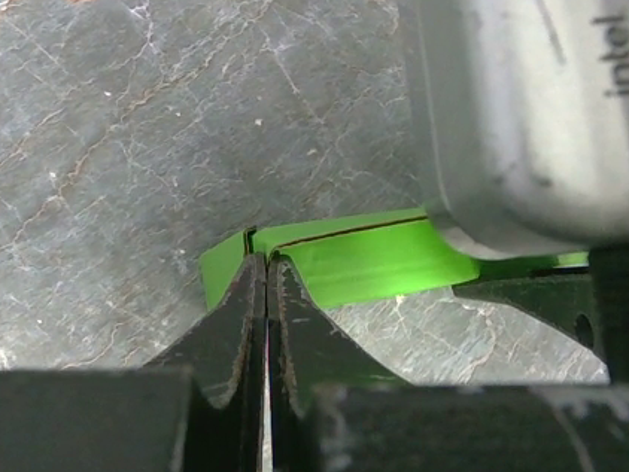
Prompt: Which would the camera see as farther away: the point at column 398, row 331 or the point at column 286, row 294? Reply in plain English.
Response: Probably the point at column 398, row 331.

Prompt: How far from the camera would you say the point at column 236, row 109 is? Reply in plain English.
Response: It's 0.243 m away.

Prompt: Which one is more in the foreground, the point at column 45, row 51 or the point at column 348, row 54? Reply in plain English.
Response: That would be the point at column 45, row 51.

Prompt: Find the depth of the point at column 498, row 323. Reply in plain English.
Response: The depth is 0.270 m.

